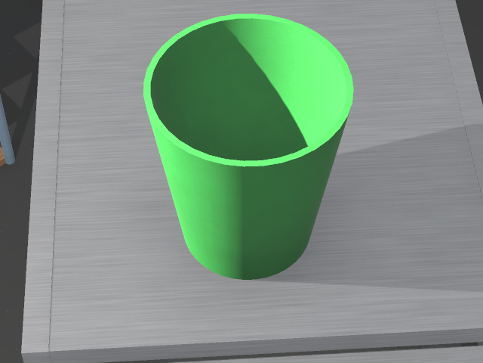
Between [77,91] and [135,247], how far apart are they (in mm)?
110

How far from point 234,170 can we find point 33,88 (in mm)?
2245

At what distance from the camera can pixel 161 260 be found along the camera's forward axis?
1.877 feet

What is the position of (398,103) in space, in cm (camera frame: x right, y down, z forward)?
(8.4, -4.2, 63.7)

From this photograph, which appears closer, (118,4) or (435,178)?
(435,178)

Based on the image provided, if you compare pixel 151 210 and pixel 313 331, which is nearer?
pixel 313 331

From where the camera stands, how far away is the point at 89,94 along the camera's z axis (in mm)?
641

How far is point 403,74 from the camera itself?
65.1 centimetres

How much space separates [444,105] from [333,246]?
0.113m

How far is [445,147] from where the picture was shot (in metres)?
0.618

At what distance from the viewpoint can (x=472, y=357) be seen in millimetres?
555

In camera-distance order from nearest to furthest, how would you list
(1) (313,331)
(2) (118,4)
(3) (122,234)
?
1. (1) (313,331)
2. (3) (122,234)
3. (2) (118,4)

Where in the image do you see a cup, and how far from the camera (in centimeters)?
(247, 116), 57.3 centimeters

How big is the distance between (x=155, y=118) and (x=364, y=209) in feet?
0.468

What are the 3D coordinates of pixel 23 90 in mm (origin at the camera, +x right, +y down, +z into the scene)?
(-489, -204, 2667)

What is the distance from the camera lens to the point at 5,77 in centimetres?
269.2

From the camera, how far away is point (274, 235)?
0.532 m

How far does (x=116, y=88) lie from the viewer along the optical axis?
644 millimetres
